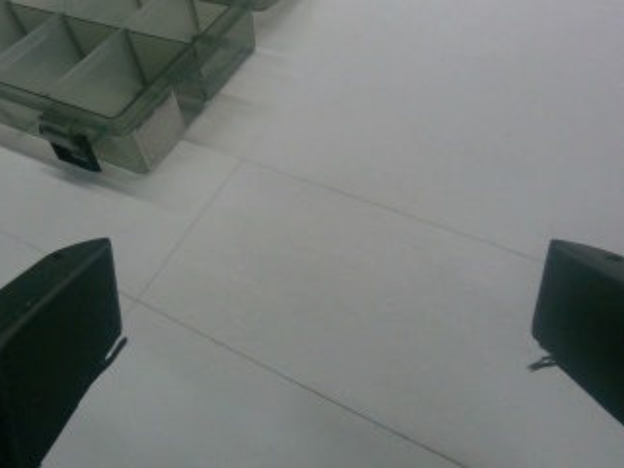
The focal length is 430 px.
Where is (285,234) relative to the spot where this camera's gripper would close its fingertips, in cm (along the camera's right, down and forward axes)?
(-1.4, -0.6, 8.8)

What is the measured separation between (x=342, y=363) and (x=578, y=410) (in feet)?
0.281

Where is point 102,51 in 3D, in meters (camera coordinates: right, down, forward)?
(-0.112, -0.097, 0.218)

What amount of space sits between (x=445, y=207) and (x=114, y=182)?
0.171 meters

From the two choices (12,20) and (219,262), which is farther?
(12,20)

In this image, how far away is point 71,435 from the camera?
0.500 ft

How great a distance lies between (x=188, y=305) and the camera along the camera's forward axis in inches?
7.13

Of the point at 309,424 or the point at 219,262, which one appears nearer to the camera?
the point at 309,424

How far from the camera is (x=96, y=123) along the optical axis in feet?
0.628

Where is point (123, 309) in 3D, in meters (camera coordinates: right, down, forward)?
(-0.082, 0.033, 0.180)

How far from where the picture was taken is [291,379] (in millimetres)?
164

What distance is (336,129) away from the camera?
238mm

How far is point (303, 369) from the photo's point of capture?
16.6 cm

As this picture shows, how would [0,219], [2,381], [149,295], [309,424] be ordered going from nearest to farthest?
1. [2,381]
2. [309,424]
3. [149,295]
4. [0,219]

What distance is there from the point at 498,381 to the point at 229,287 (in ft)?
0.372

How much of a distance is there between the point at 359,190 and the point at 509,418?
11.6 cm

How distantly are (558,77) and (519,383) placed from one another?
0.620ft

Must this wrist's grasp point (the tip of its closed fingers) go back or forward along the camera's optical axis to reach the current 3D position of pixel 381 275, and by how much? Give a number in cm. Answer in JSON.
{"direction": "forward", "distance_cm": 7.6}

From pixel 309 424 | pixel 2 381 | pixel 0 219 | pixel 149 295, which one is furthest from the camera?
pixel 0 219

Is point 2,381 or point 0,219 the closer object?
point 2,381

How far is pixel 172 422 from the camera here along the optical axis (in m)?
0.155

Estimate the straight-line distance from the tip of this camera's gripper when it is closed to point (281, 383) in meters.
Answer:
0.073

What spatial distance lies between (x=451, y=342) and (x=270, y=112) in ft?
0.519

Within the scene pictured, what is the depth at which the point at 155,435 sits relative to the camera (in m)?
0.153

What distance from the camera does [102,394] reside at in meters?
0.160

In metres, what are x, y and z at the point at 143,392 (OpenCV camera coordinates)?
(-0.066, 0.062, 0.161)

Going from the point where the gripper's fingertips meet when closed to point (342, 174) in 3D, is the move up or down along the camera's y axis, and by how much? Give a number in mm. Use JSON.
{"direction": "up", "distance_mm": 37}
